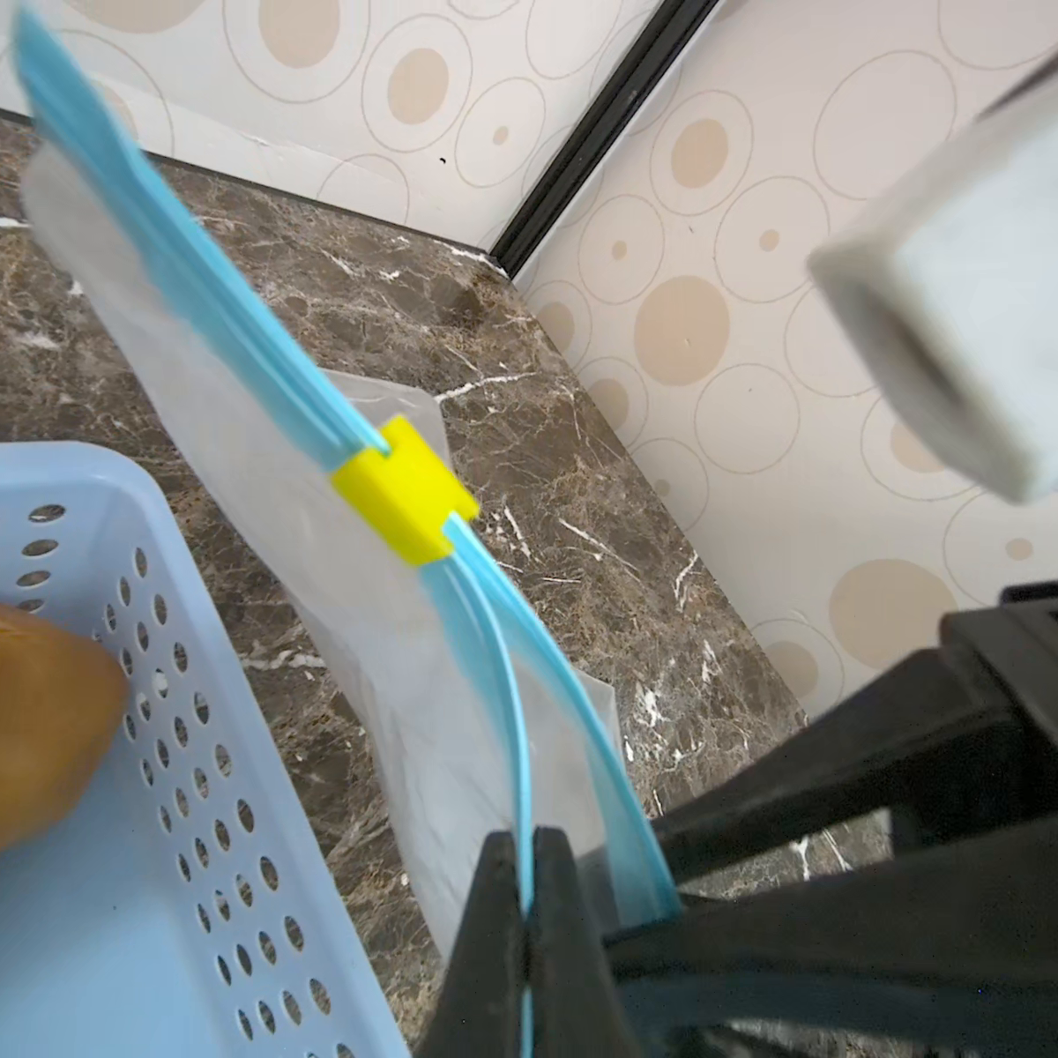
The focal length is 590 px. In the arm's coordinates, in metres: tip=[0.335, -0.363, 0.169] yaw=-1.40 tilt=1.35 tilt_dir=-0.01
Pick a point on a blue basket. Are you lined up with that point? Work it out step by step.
Blue basket: at (154, 931)
Spot straight below the gripper: (297, 972)
Offset right in the image ≈ -0.022 m
Offset up in the image ≈ 0.017 m
Image right, in the arm's axes = (cos(yaw), sin(yaw)) = (cos(-1.40), sin(-1.40)) = (0.170, -0.985)
Image up, in the arm's axes = (-sin(yaw), cos(yaw)) = (0.985, 0.170)
Move = offset right × image right + offset up × image up = -0.022 × (0.170, -0.985) + 0.017 × (0.985, 0.170) = (0.013, 0.025) m
New position = tip + move = (0.335, -0.363) + (0.013, 0.025) = (0.348, -0.338) m
Length of the move = √(0.013² + 0.025²) = 0.028 m
Lined up (within 0.02 m)? 0.028 ≥ 0.02, so no
